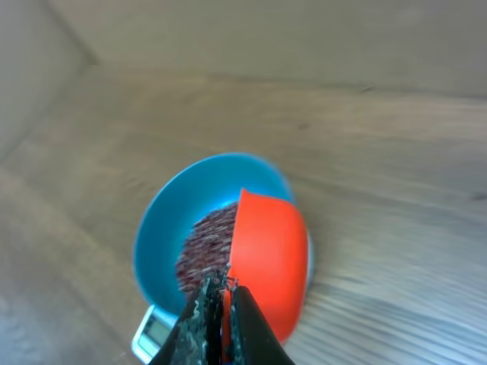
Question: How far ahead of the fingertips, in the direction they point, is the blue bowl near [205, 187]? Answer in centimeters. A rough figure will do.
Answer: 27 cm

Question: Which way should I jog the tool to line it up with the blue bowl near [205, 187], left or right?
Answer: left

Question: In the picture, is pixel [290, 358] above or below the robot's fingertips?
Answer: below

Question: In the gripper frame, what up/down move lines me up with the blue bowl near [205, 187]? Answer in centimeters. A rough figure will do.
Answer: 9 cm down

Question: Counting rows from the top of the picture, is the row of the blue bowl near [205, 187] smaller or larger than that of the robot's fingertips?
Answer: smaller

